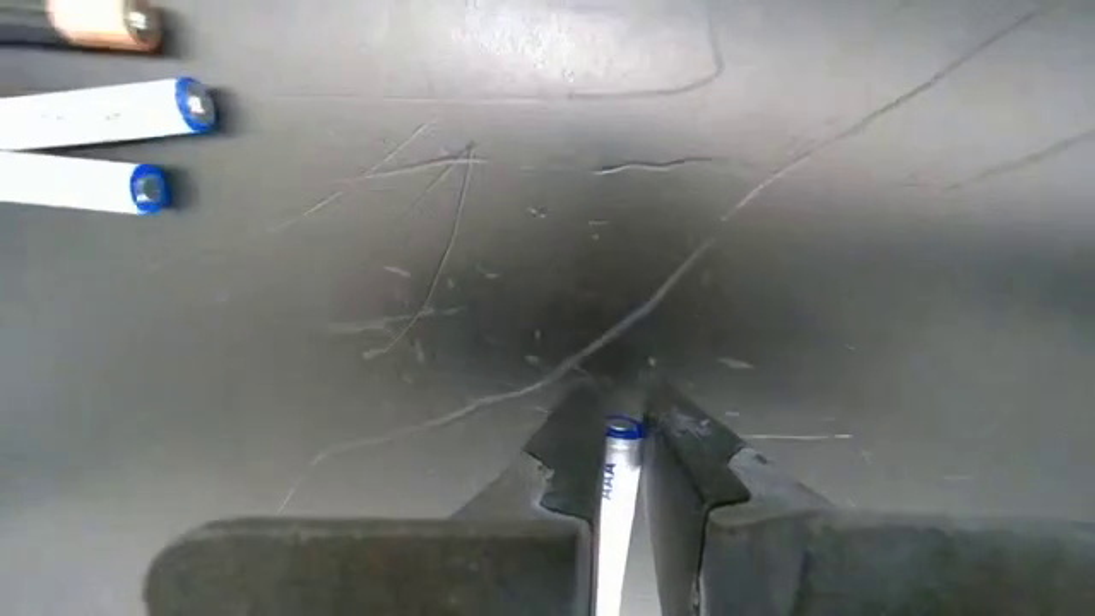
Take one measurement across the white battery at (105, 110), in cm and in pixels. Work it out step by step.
Real size ≈ 1.0 cm
Endpoints: (103, 87), (109, 140)
Size in the image = √((109 − 103)² + (140 − 87)²) = 53 px
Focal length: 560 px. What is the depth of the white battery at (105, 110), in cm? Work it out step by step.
Depth = focal length × real size / size in the image = 560 × 1.0 / 53 = 10.6 cm
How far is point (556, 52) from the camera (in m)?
0.112
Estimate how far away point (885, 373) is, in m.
0.123
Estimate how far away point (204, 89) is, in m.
0.113
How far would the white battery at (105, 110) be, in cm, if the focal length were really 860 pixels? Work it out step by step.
Depth = focal length × real size / size in the image = 860 × 1.0 / 53 = 16.2 cm
